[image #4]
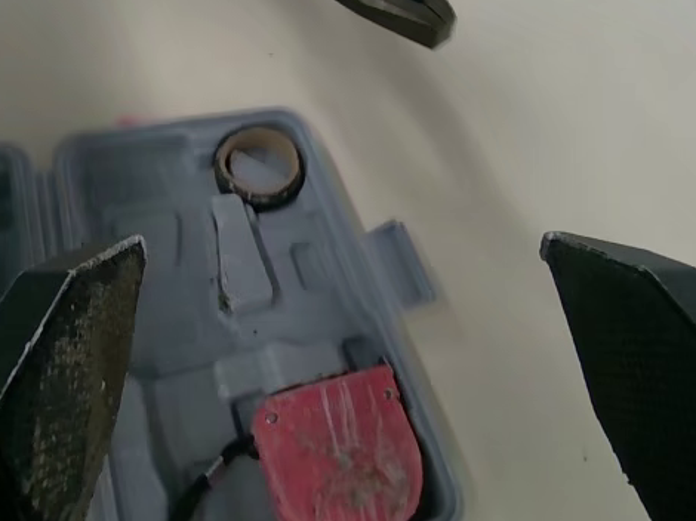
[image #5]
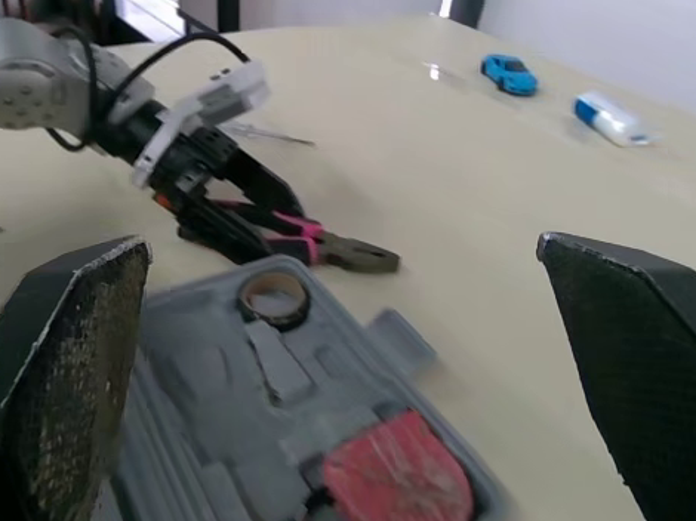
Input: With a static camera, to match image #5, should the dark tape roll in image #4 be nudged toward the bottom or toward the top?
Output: toward the bottom
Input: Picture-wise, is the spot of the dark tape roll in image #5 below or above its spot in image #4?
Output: below
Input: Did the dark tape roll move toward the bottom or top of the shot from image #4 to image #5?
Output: bottom
